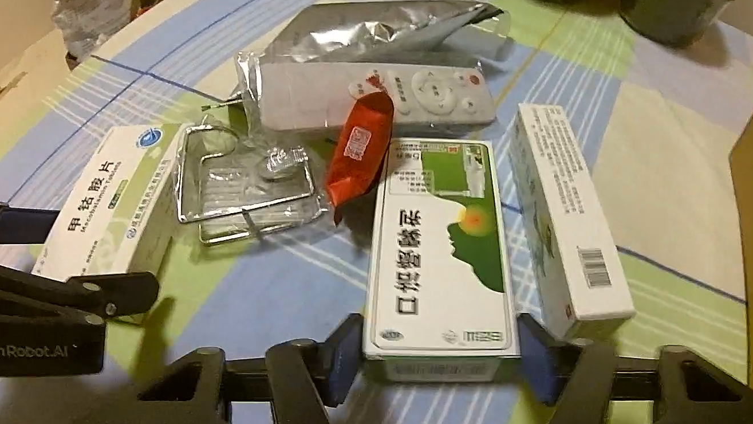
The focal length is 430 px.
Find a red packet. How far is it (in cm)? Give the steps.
Position in the image: (364, 140)
Opposite edges: (335, 148), (380, 165)
Apparent size = sqrt((380 - 335)^2 + (165 - 148)^2) = 48 px
Actual size ≈ 2.1 cm
Depth = focal length * actual size / apparent size = 430 * 2.1 / 48 = 18.8 cm
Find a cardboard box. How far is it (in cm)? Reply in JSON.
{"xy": [440, 318], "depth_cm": 15.2}
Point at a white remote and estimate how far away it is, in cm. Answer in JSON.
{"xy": [310, 96], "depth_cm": 20.0}
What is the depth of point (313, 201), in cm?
20.5
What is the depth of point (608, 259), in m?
0.163
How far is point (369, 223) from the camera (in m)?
0.214
